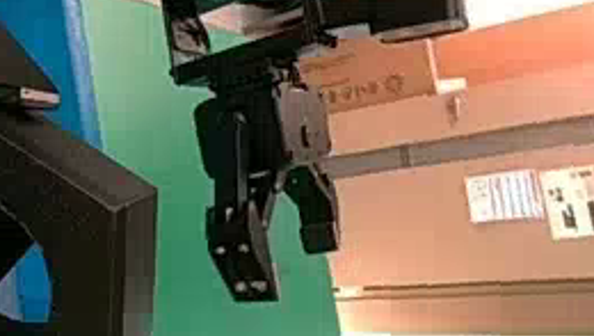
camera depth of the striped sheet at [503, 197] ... 88.4 inches.
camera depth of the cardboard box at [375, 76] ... 97.0 inches.
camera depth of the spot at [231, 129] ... 10.7 inches.
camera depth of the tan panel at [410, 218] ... 93.8 inches.
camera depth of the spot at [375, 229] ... 95.9 inches.
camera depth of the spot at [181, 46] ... 12.6 inches.
